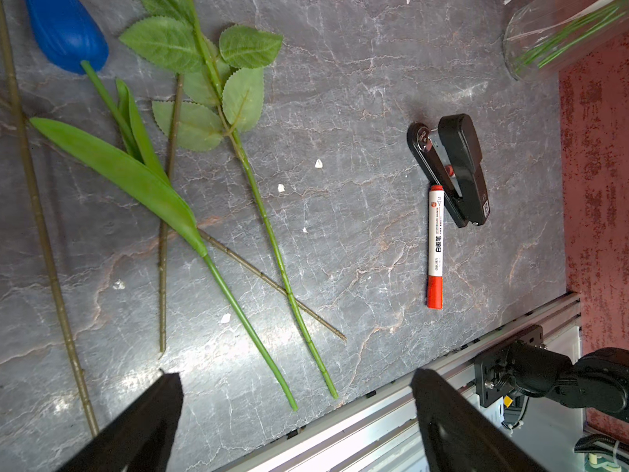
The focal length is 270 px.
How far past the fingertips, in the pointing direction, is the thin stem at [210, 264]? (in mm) Roughly 114 mm.
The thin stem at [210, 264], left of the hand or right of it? It's left for the thin stem at [210, 264].
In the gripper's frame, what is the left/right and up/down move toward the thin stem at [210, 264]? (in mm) Shift 68 mm left and 26 mm down.
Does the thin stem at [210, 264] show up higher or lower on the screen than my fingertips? The thin stem at [210, 264] is higher in the frame.
